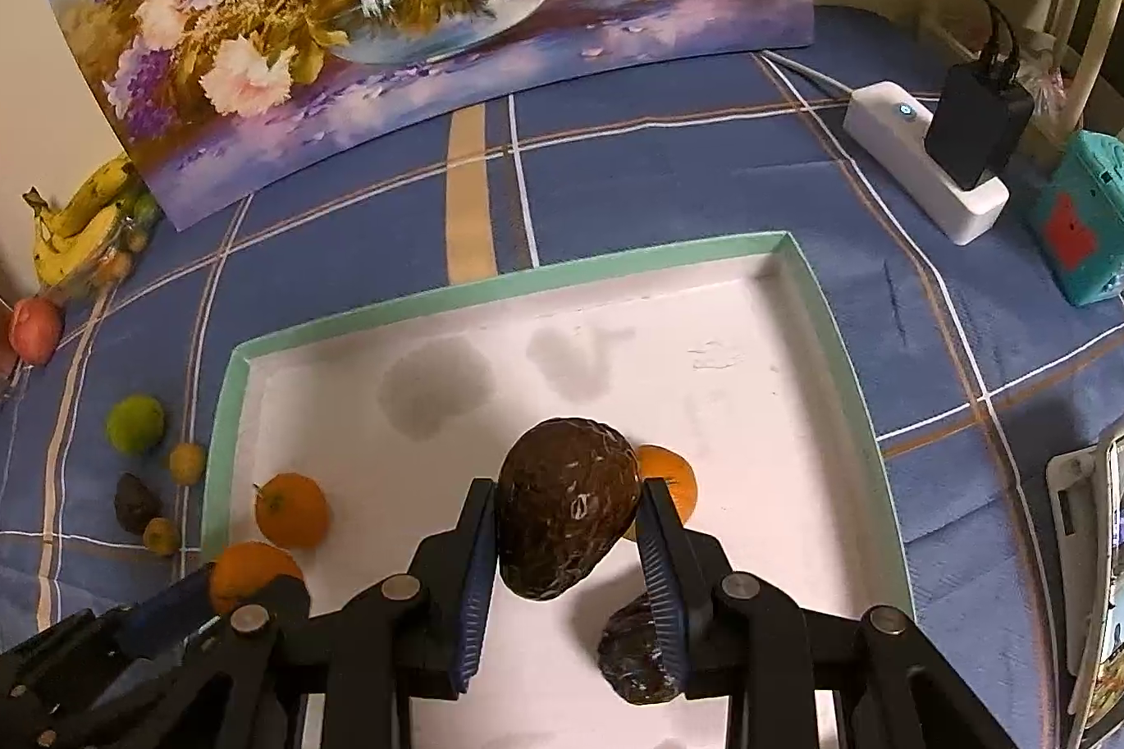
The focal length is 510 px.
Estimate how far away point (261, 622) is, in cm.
6.3
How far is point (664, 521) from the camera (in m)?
0.096
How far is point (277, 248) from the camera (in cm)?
30.6
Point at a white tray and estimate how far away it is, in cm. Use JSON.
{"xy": [709, 349], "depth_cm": 21.6}
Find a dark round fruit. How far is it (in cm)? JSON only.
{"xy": [567, 486], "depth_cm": 10.0}
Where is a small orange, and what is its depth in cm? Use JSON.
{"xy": [289, 501], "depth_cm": 18.9}
